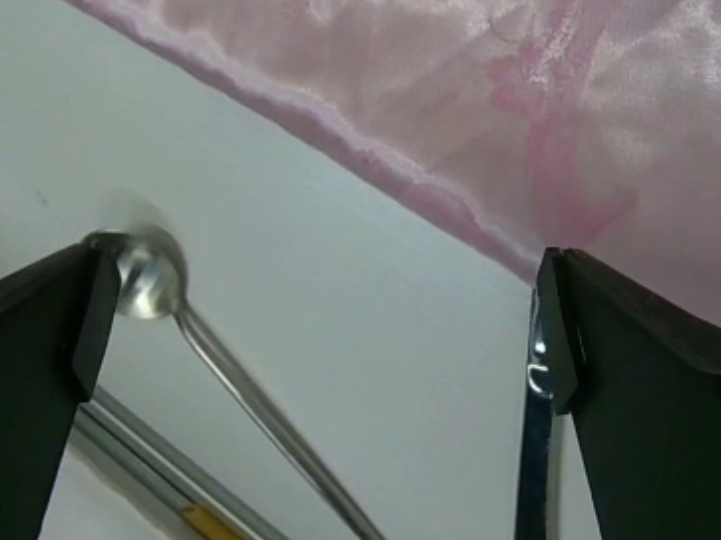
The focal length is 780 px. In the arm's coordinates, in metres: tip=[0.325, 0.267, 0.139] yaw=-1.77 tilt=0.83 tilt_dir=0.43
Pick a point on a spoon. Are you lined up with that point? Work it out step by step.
Spoon: at (148, 258)
Where the gripper would land if lowered straight down: (525, 162)
Error right in the picture ≈ -0.175 m
Error up in the picture ≈ -0.068 m
Picture right, in the arm's axes = (cos(yaw), sin(yaw)) = (cos(-1.77), sin(-1.77)) = (-0.198, -0.980)
Picture up, in the arm's axes = (-sin(yaw), cos(yaw)) = (0.980, -0.198)
Move = error right × picture right + error up × picture up = -0.175 × (-0.198, -0.980) + (-0.068) × (0.980, -0.198) = (-0.032, 0.185) m
Goal = tip + move = (0.325, 0.267) + (-0.032, 0.185) = (0.293, 0.452) m
Distance to move = √((-0.032)² + 0.185²) = 0.188 m
Lined up (within 0.02 m)? 0.188 ≥ 0.02, so no
